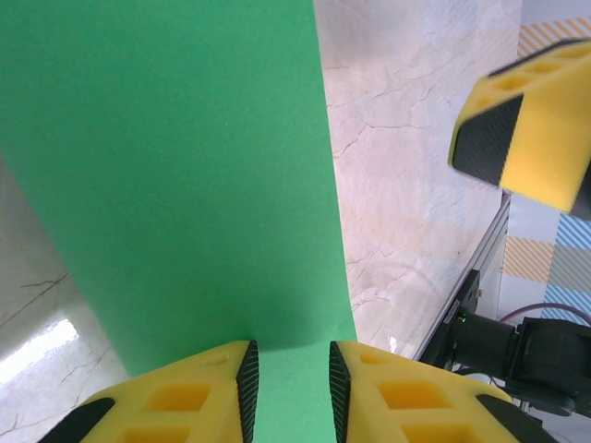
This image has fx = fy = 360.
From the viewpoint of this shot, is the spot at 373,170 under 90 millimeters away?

nope

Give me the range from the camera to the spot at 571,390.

32.8 centimeters

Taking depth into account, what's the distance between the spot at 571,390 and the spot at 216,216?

39.3 centimeters

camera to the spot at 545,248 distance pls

63.9 centimeters

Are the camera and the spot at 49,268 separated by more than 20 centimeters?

nope

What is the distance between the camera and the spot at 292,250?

10.2 centimeters

